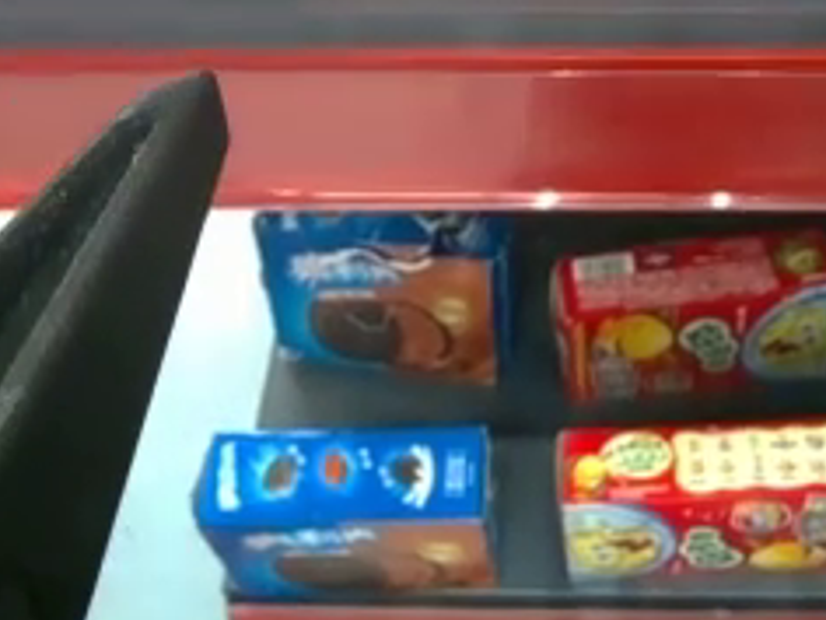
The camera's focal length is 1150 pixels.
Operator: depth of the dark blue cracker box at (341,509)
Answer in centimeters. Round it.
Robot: 51 centimeters
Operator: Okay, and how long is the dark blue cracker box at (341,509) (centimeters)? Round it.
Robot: 13 centimeters
